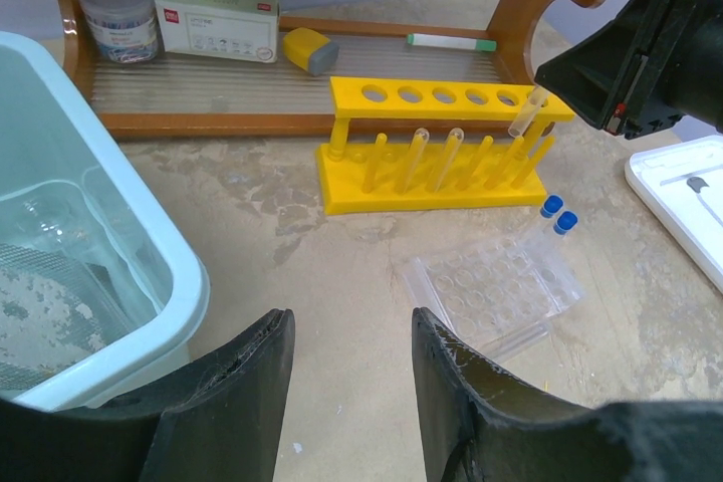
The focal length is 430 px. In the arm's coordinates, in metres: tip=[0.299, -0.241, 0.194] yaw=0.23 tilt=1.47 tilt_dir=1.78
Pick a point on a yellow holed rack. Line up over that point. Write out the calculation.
Yellow holed rack: pixel (381, 176)
Where the gripper would land: (310, 433)
Error right in the picture ≈ 0.046 m
Error up in the picture ≈ 0.227 m
Picture right, in the arm's axes = (cos(yaw), sin(yaw)) = (cos(0.23), sin(0.23)) = (0.974, 0.228)
Picture up, in the arm's axes = (-sin(yaw), cos(yaw)) = (-0.228, 0.974)
Move = error right × picture right + error up × picture up = 0.046 × (0.974, 0.228) + 0.227 × (-0.228, 0.974) = (-0.007, 0.232) m
Target = tip + move = (0.299, -0.241) + (-0.007, 0.232) = (0.292, -0.009) m
Distance to move = √((-0.007)² + 0.232²) = 0.232 m
Lined up before the move (within 0.02 m)? 0.232 ≥ 0.02, so no
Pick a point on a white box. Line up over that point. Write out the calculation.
White box: pixel (227, 29)
Where the gripper would land: (310, 433)
Error right in the picture ≈ -0.116 m
Error up in the picture ≈ 0.350 m
Picture right, in the arm's axes = (cos(yaw), sin(yaw)) = (cos(0.23), sin(0.23)) = (0.974, 0.228)
Picture up, in the arm's axes = (-sin(yaw), cos(yaw)) = (-0.228, 0.974)
Move = error right × picture right + error up × picture up = -0.116 × (0.974, 0.228) + 0.350 × (-0.228, 0.974) = (-0.193, 0.314) m
Target = tip + move = (0.299, -0.241) + (-0.193, 0.314) = (0.106, 0.073) m
Distance to move = √((-0.193)² + 0.314²) = 0.369 m
Lined up before the move (within 0.02 m)? 0.369 ≥ 0.02, so no
